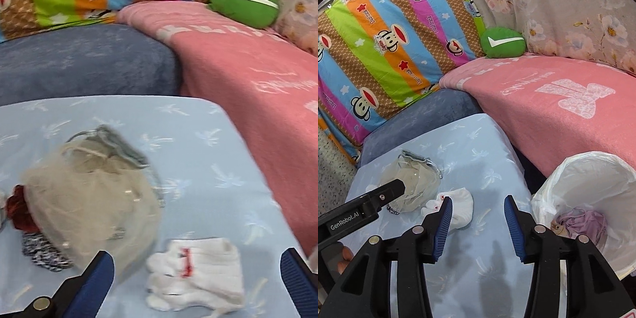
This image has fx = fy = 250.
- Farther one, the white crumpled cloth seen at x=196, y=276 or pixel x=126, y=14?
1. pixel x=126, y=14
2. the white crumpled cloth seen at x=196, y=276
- 1
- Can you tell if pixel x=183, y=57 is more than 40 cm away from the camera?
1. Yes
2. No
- 1
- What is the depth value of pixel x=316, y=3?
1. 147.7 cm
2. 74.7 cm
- 2
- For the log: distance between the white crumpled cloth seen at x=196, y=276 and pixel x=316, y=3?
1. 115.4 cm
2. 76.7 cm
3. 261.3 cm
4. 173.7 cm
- 1
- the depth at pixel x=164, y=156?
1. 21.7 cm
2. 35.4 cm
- 2
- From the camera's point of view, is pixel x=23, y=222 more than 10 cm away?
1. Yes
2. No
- 1
